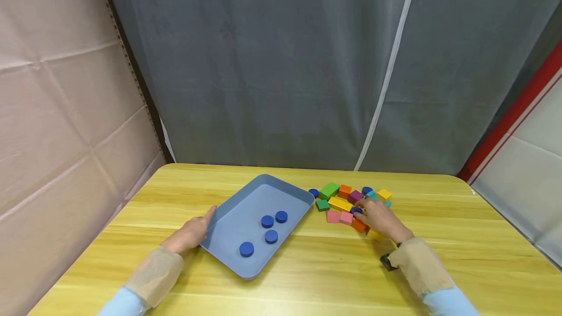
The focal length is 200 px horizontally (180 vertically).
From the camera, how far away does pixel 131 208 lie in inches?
21.26

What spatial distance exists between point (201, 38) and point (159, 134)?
0.47 metres

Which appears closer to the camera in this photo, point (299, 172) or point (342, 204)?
point (342, 204)

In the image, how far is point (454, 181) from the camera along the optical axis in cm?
64.4

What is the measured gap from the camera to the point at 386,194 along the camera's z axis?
0.56 m

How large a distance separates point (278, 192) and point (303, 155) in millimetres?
166

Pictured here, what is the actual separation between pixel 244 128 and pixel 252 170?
0.16 m

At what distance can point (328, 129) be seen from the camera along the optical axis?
590mm

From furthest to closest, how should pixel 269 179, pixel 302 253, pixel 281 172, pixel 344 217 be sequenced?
pixel 281 172
pixel 269 179
pixel 344 217
pixel 302 253

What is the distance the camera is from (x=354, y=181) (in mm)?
624

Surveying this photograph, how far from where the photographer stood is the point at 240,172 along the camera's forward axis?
0.67 meters

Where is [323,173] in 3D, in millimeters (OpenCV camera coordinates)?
(133, 59, 661)

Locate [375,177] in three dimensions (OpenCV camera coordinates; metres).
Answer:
(0.296, 0.071, 0.649)

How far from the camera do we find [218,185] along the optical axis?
0.62m

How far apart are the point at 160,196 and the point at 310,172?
0.45 m

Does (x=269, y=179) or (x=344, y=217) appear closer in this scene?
(x=344, y=217)

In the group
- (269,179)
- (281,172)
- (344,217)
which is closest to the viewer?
(344,217)

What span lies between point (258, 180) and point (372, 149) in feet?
1.17

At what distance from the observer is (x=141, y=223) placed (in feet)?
1.65

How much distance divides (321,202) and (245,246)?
0.750 ft

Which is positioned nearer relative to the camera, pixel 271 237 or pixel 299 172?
pixel 271 237

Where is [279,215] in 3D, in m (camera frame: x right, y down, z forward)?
(-0.005, 0.160, 0.507)

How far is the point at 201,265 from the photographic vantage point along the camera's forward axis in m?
0.42
